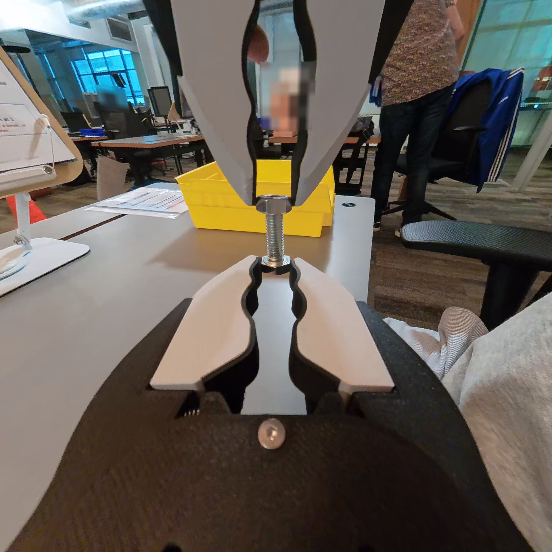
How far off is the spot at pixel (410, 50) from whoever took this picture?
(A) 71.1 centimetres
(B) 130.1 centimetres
B
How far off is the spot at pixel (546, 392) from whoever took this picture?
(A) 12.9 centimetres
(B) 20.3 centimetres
A
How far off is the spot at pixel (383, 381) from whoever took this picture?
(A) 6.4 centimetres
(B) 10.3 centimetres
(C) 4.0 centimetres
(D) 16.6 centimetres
A
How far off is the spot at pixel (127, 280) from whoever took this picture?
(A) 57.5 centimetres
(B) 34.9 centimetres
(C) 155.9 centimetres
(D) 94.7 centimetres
B
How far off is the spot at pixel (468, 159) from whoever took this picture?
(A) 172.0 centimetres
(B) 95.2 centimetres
A
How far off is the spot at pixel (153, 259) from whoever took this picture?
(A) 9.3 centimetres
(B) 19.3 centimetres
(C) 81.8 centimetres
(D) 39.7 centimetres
D
